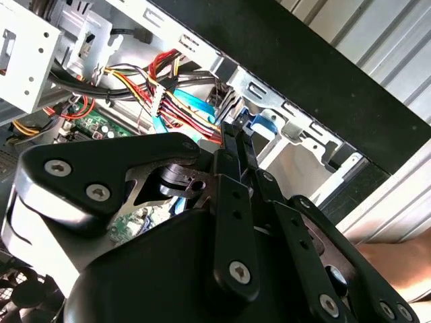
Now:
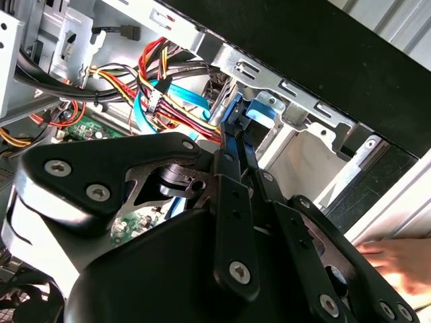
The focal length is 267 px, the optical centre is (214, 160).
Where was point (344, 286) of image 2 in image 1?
on the gripper
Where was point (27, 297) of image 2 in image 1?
[24, 278]
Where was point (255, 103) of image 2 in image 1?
[259, 118]
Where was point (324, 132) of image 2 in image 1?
[315, 146]
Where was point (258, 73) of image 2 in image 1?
[265, 95]
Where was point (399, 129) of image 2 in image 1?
[377, 150]
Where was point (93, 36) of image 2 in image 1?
[111, 39]
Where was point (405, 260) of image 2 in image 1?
[377, 262]
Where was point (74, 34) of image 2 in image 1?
[92, 35]
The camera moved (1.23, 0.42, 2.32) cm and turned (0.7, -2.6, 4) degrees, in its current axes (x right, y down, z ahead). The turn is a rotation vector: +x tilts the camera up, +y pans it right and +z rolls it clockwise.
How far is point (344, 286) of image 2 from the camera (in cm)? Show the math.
Same point in image 1: it moves with the camera, so can't triangulate
Depth ≈ 9.6 cm
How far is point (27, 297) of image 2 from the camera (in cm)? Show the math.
Same point in image 1: (24, 278)
Lens distortion: small
Without the rotation = (24, 278) rotated by (-0.7, 2.6, -4) degrees = (49, 291)
Parallax in x = 49 - 27 = 22 px
Pixels from centre = 49 - 214 = -165 px
Depth = (focal length · move right - pixels from centre · move ahead) / parallax = (267 · 1.23 - (-165) · 2.32) / 22 = (328.41 - (-382.8)) / 22 = 711.21 / 22 = 32.3 cm
